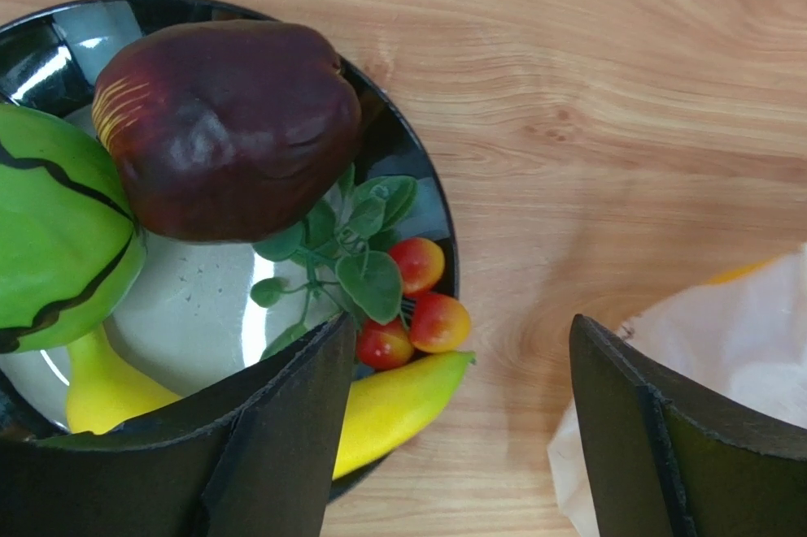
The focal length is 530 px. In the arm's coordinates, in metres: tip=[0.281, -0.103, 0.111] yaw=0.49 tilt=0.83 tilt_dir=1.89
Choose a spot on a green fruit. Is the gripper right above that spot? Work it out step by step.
Green fruit: at (39, 242)
Where the gripper would land: (433, 298)
Gap right in the picture ≈ -0.122 m
Gap up in the picture ≈ 0.023 m
Picture right, in the arm's axes = (cos(yaw), sin(yaw)) = (cos(0.49), sin(0.49)) = (0.882, 0.471)
Picture up, in the arm's axes = (-sin(yaw), cos(yaw)) = (-0.471, 0.882)
Move = gap right × picture right + gap up × picture up = -0.122 × (0.882, 0.471) + 0.023 × (-0.471, 0.882) = (-0.118, -0.037) m
New position = tip + move = (0.281, -0.103) + (-0.118, -0.037) = (0.163, -0.140) m
Length of the move = √((-0.118)² + (-0.037)²) = 0.124 m
Lined up (within 0.02 m)? 0.124 ≥ 0.02, so no
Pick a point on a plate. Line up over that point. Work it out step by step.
Plate: at (191, 331)
Where the gripper would land: (433, 298)
Gap right in the picture ≈ -0.102 m
Gap up in the picture ≈ -0.017 m
Picture right, in the arm's axes = (cos(yaw), sin(yaw)) = (cos(0.49), sin(0.49)) = (0.882, 0.471)
Picture up, in the arm's axes = (-sin(yaw), cos(yaw)) = (-0.471, 0.882)
Move = gap right × picture right + gap up × picture up = -0.102 × (0.882, 0.471) + (-0.017) × (-0.471, 0.882) = (-0.082, -0.063) m
New position = tip + move = (0.281, -0.103) + (-0.082, -0.063) = (0.199, -0.166) m
Length of the move = √((-0.082)² + (-0.063)²) = 0.103 m
Lined up already (within 0.02 m)? 0.103 ≥ 0.02, so no
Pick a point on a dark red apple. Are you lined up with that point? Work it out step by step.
Dark red apple: at (227, 104)
Where the gripper would land: (433, 298)
Gap right in the picture ≈ -0.067 m
Gap up in the picture ≈ 0.064 m
Picture right, in the arm's axes = (cos(yaw), sin(yaw)) = (cos(0.49), sin(0.49)) = (0.882, 0.471)
Picture up, in the arm's axes = (-sin(yaw), cos(yaw)) = (-0.471, 0.882)
Move = gap right × picture right + gap up × picture up = -0.067 × (0.882, 0.471) + 0.064 × (-0.471, 0.882) = (-0.089, 0.025) m
New position = tip + move = (0.281, -0.103) + (-0.089, 0.025) = (0.192, -0.078) m
Length of the move = √((-0.089)² + 0.025²) = 0.092 m
Lined up (within 0.02 m)? 0.092 ≥ 0.02, so no
